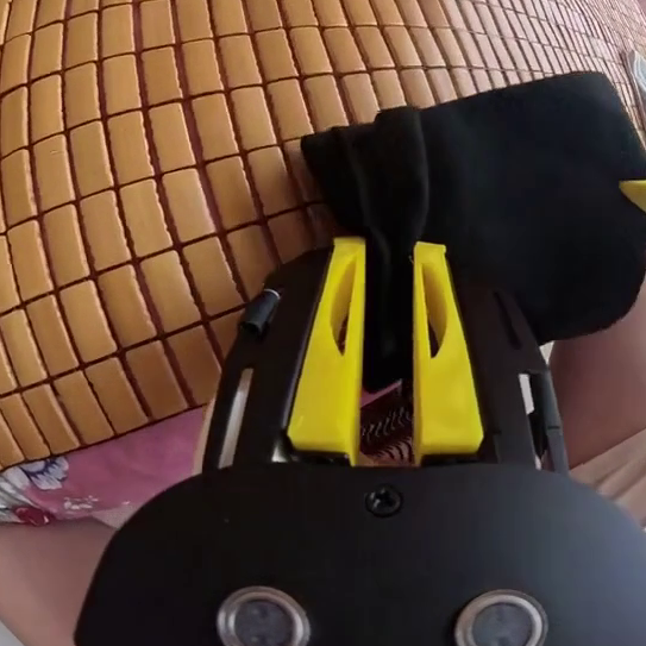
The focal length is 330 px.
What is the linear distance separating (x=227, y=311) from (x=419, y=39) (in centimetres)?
25.1

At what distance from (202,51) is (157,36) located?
34 millimetres

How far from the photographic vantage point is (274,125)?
18.2 cm

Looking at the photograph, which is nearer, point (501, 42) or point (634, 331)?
point (501, 42)

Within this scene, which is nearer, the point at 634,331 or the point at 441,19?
the point at 441,19

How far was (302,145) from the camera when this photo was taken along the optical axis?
177mm

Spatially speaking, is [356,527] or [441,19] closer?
[356,527]

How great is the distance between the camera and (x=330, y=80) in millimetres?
185

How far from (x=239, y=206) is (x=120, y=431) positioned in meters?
0.15

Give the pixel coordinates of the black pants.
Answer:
(512, 189)

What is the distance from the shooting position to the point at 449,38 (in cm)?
20.2

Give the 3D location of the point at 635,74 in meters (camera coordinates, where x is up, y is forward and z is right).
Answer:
(0.406, 0.292, 0.536)

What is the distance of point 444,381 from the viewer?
0.07 metres

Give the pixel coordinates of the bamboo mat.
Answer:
[118, 48]

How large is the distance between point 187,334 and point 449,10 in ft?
1.12

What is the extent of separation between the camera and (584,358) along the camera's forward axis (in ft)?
1.06

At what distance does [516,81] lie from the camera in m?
0.23

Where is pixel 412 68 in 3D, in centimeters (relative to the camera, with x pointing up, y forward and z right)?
(19.2, 19.8, 6.2)

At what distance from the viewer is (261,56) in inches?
6.75
